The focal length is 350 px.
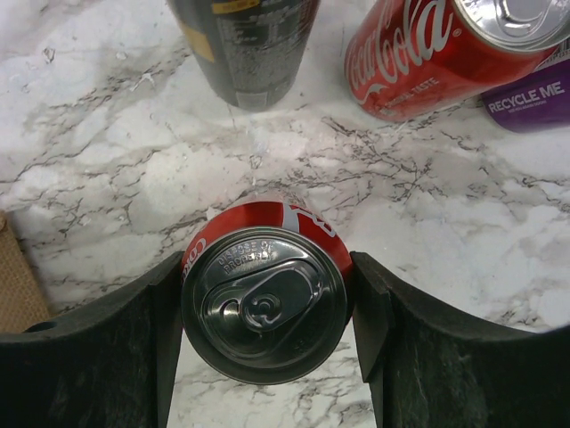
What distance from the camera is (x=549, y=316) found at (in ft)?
0.838

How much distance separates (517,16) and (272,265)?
114mm

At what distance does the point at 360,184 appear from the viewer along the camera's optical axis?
231 millimetres

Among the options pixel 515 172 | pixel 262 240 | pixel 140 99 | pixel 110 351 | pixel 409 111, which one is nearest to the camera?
pixel 110 351

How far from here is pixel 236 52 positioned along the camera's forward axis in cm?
12.1

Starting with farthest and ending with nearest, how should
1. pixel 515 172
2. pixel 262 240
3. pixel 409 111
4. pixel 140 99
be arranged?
1. pixel 515 172
2. pixel 140 99
3. pixel 409 111
4. pixel 262 240

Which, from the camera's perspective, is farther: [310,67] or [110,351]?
[310,67]

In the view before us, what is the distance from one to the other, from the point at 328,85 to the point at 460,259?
149 mm

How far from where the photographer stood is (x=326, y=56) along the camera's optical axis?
220 mm

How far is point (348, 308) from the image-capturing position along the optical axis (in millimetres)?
120

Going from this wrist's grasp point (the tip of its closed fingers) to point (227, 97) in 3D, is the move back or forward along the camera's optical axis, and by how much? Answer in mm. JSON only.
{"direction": "forward", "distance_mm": 46}

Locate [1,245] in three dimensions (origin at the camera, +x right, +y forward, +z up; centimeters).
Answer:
(-16.3, 19.8, -1.7)

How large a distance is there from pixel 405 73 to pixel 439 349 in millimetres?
124

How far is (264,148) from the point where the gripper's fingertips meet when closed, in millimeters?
96

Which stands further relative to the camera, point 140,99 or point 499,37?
point 140,99

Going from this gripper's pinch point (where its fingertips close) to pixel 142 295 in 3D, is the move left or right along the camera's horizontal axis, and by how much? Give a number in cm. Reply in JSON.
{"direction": "left", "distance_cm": 3.3}

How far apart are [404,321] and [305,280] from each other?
0.038 meters

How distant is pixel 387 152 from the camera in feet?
0.757

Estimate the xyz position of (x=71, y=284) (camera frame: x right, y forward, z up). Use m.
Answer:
(-0.138, 0.222, -0.044)

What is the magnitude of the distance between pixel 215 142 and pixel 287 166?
0.048 meters

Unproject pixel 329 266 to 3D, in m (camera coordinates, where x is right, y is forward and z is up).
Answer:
(0.014, 0.114, -0.016)

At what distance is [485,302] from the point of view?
0.249 m

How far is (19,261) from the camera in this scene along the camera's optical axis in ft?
0.667

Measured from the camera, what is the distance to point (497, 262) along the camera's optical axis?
247mm

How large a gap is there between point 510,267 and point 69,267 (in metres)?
0.299

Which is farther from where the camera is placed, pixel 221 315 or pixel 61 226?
pixel 61 226

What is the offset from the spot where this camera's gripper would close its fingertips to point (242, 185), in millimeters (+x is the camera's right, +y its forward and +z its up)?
(-21, 76, 37)
